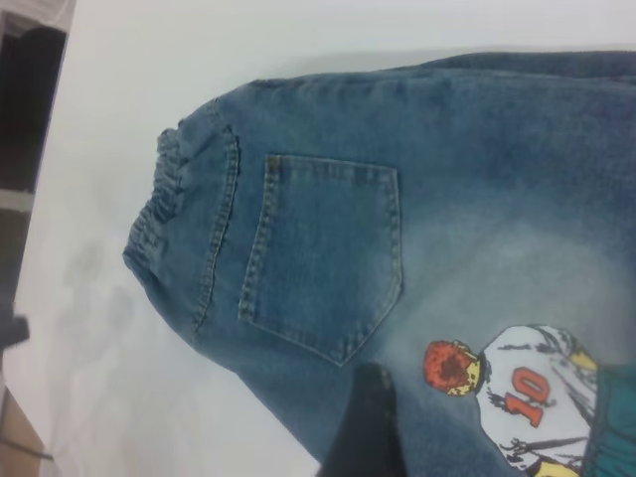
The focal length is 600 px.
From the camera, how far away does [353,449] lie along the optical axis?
9.2cm

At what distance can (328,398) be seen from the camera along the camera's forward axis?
0.358m

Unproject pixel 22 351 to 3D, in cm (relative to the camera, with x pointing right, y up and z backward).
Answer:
(-34.5, -12.8, -72.6)

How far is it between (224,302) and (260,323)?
43 mm

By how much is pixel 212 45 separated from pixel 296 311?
0.250 m

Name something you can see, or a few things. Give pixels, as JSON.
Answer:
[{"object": "pocket", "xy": [324, 259]}]

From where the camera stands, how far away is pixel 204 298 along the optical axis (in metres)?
0.445

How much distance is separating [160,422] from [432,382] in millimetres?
286

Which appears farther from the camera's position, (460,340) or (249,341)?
(249,341)

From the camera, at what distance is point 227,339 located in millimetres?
423

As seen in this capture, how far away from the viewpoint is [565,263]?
258mm

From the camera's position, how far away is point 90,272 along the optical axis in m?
0.616

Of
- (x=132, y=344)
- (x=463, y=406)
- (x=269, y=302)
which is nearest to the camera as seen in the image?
(x=463, y=406)

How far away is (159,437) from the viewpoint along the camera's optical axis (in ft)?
1.642

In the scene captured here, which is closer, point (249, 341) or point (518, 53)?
point (518, 53)

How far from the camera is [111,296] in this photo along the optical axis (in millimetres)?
580

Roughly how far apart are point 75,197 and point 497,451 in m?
0.536

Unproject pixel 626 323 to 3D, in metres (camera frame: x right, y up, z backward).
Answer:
(0.124, -0.032, -0.242)
